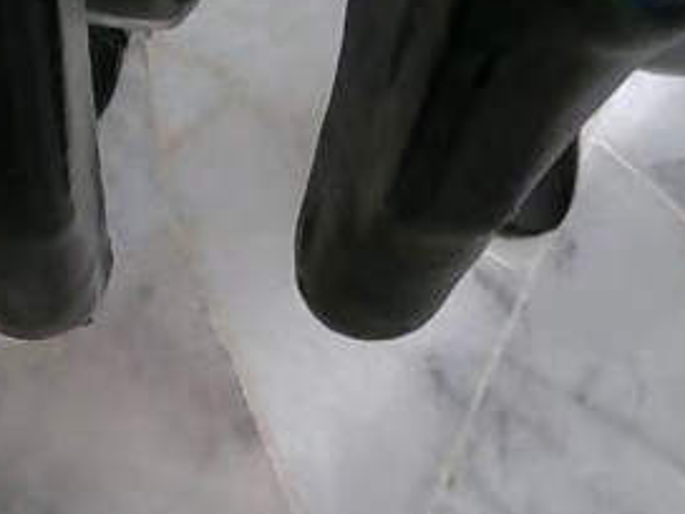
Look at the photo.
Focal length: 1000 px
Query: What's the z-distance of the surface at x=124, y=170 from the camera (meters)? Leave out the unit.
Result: 0.611
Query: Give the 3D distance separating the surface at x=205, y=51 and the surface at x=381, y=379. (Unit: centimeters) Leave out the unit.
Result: 23.2
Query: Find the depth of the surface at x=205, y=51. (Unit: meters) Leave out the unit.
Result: 0.625
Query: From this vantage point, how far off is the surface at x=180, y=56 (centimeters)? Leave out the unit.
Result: 62.1
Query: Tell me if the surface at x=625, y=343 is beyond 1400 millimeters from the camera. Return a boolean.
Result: False
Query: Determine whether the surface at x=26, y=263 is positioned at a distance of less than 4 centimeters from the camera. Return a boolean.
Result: False
